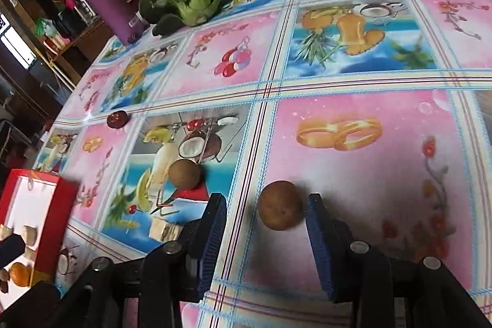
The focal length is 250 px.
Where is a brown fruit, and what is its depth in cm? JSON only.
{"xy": [280, 209], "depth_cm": 11.5}
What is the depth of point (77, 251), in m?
0.169
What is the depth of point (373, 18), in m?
0.204
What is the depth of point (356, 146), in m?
0.140
